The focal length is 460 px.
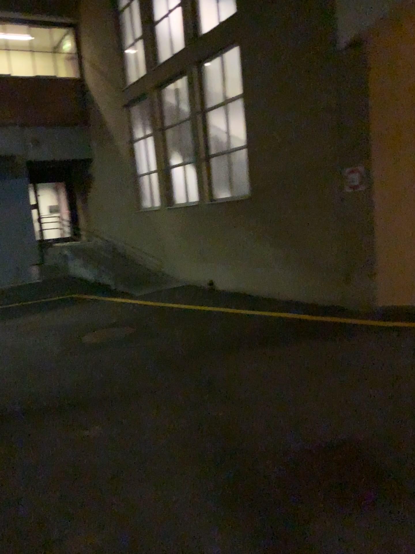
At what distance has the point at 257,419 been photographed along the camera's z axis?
3418mm

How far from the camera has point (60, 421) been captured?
377 centimetres

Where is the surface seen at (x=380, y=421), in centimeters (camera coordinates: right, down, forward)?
(122, 106, 321)

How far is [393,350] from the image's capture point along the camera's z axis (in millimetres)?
4605

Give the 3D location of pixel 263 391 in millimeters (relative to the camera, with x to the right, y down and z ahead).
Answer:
(492, 1039, 3936)

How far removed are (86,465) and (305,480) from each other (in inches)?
55.6

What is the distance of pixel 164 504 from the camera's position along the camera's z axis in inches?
98.0

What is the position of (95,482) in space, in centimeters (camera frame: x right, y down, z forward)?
(-68, 129, 279)

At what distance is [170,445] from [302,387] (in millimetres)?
1347

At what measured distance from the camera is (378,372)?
4098 mm

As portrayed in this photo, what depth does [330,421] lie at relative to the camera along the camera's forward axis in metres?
3.27

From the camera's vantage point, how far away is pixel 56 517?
2.48m

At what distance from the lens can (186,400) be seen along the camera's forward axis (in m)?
3.92

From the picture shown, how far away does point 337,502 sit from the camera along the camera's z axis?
238 cm
